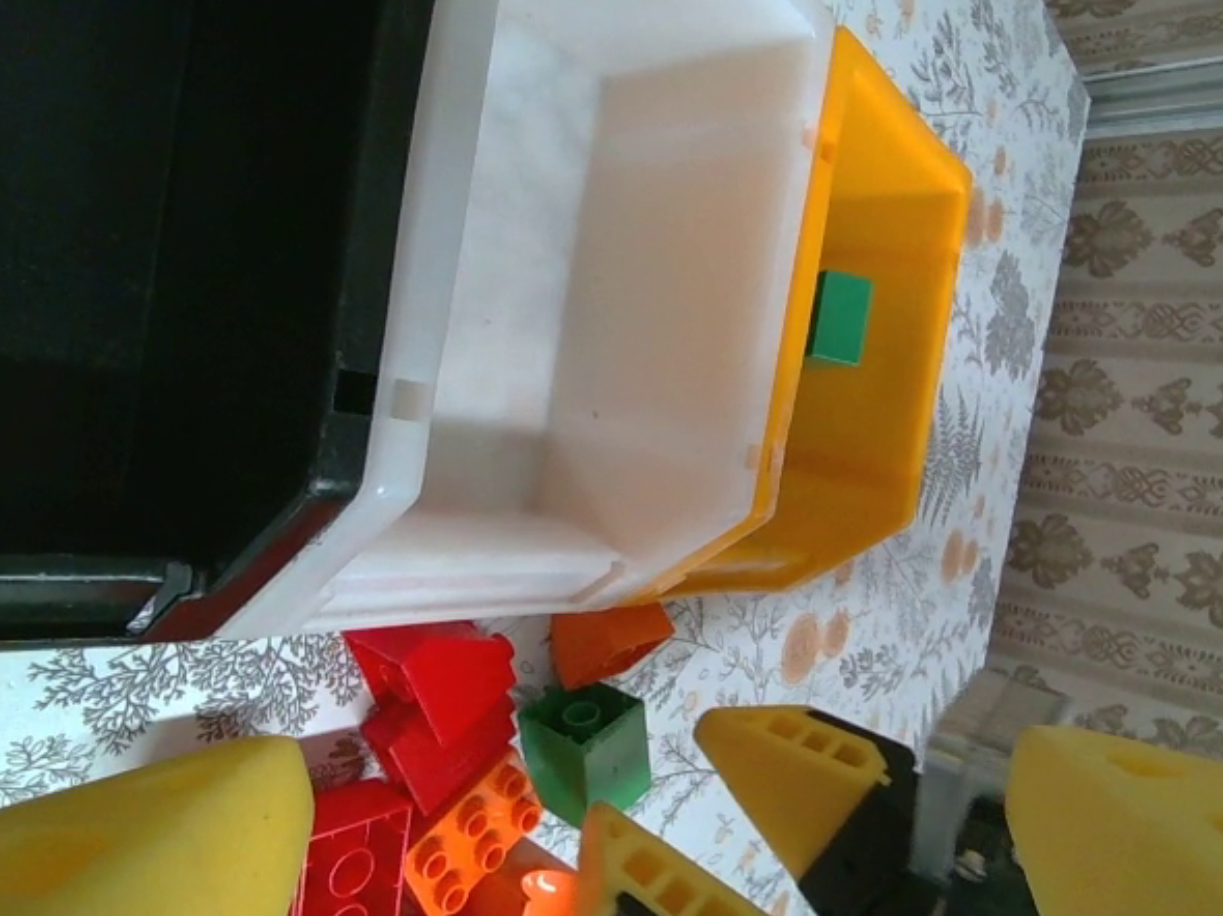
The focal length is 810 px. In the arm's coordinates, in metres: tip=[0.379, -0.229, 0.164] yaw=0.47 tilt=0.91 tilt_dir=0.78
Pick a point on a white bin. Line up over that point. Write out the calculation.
White bin: at (595, 284)
Where the gripper would land: (273, 593)
Error right in the picture ≈ 0.131 m
Error up in the picture ≈ 0.058 m
Picture right, in the arm's axes = (cos(yaw), sin(yaw)) = (cos(0.47), sin(0.47)) = (0.892, 0.453)
Picture up, in the arm's axes = (-sin(yaw), cos(yaw)) = (-0.453, 0.892)
Move = error right × picture right + error up × picture up = 0.131 × (0.892, 0.453) + 0.058 × (-0.453, 0.892) = (0.091, 0.111) m
New position = tip + move = (0.379, -0.229) + (0.091, 0.111) = (0.470, -0.118) m
Distance to move = √(0.091² + 0.111²) = 0.144 m
Lined up before moving (within 0.02 m)? 0.144 ≥ 0.02, so no
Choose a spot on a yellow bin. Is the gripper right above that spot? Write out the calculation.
Yellow bin: at (886, 492)
Where the gripper would land: (273, 593)
Error right in the picture ≈ 0.235 m
Error up in the picture ≈ -0.023 m (as if seen from straight overhead; perspective puts the point's pixel above the landing spot)
Picture right, in the arm's axes = (cos(yaw), sin(yaw)) = (cos(0.47), sin(0.47)) = (0.892, 0.453)
Picture up, in the arm's axes = (-sin(yaw), cos(yaw)) = (-0.453, 0.892)
Move = error right × picture right + error up × picture up = 0.235 × (0.892, 0.453) + (-0.023) × (-0.453, 0.892) = (0.220, 0.086) m
New position = tip + move = (0.379, -0.229) + (0.220, 0.086) = (0.599, -0.143) m
Distance to move = √(0.220² + 0.086²) = 0.236 m
Lined up (within 0.02 m)? 0.236 ≥ 0.02, so no
